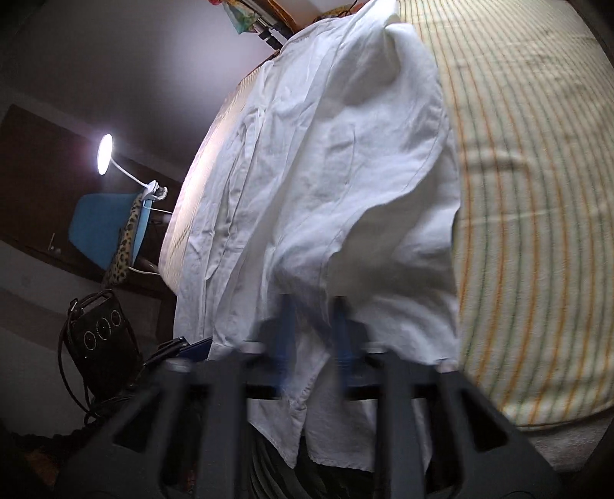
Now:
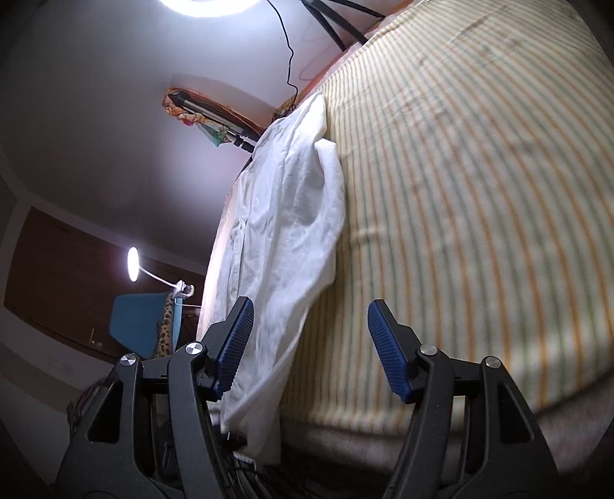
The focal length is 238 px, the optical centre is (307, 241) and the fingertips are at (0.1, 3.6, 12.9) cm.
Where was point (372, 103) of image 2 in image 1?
[491, 33]
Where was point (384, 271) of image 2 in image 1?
[538, 215]
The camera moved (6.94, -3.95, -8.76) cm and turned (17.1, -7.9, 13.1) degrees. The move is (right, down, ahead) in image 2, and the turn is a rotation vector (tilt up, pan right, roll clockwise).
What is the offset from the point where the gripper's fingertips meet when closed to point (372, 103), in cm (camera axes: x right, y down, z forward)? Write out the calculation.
In image 1: (491, 33)
Lens distortion: too large to triangulate
Depth by eye ≈ 21.9 cm
Right of the camera ≈ 7.1 cm
Down from the camera ≈ -15.0 cm
Offset = (right, down, depth) - fingertips = (7.1, -15.0, 21.9) - (0.1, 3.6, 12.9) = (7.0, -18.6, 9.0) cm
Is that point where the fingertips would close? no
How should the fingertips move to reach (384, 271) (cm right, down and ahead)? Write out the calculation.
In image 1: (538, 215)
Lens distortion: too large to triangulate
Depth by eye ≈ 15.0 cm
Right of the camera ≈ 5.1 cm
Down from the camera ≈ 2.0 cm
Offset = (right, down, depth) - fingertips = (5.1, 2.0, 15.0) - (0.1, 3.6, 12.9) = (5.0, -1.6, 2.1) cm
Is that point where the fingertips would close? no
